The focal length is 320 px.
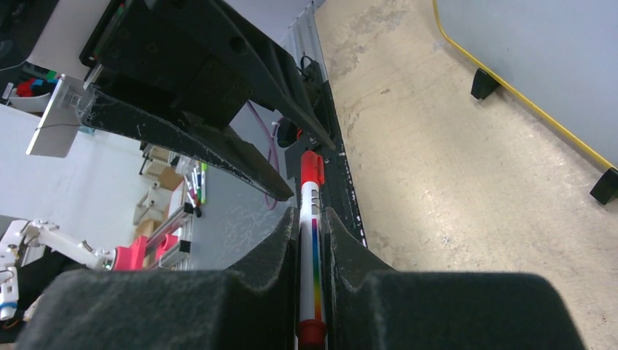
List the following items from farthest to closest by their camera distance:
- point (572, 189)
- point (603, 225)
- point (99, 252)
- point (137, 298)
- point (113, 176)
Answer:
1. point (113, 176)
2. point (99, 252)
3. point (572, 189)
4. point (603, 225)
5. point (137, 298)

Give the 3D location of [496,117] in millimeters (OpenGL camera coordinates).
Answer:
(187, 64, -324)

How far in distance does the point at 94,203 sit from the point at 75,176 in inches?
10.65

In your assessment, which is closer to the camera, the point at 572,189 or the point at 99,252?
the point at 572,189

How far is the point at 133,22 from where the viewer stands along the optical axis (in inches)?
5.78

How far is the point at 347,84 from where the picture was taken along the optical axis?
1.729ft

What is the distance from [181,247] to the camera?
77.1cm

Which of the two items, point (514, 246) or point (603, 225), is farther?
point (514, 246)

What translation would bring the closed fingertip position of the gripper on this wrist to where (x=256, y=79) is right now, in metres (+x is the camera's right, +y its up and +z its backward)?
(-0.030, 0.080, -0.021)

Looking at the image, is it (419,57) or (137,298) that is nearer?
(137,298)

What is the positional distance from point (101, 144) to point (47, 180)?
51.4 centimetres

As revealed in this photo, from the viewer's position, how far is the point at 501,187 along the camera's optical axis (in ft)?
0.982

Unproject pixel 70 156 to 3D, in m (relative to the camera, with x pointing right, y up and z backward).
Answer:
(-2.001, 0.188, -2.557)

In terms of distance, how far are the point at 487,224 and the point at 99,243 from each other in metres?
2.833

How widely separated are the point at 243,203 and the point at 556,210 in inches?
20.45

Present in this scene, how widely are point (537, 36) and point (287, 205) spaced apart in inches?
15.65

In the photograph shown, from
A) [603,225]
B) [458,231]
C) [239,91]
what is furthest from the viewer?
[458,231]

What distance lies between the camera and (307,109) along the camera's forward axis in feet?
0.644

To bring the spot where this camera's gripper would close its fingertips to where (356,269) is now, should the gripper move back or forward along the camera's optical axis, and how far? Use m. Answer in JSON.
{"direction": "back", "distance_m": 0.069}

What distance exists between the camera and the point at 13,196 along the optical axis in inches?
87.03

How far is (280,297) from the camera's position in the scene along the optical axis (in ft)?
0.225

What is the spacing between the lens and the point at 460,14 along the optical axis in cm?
32.9

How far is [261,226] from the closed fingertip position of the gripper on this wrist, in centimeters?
43.7

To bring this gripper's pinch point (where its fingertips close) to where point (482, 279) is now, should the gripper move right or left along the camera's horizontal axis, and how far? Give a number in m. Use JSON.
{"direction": "right", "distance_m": 0.020}

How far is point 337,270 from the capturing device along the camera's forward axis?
7.9 cm

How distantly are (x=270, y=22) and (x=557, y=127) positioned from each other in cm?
65.4

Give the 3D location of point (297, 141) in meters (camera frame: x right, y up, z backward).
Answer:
(-0.031, 0.067, -0.570)
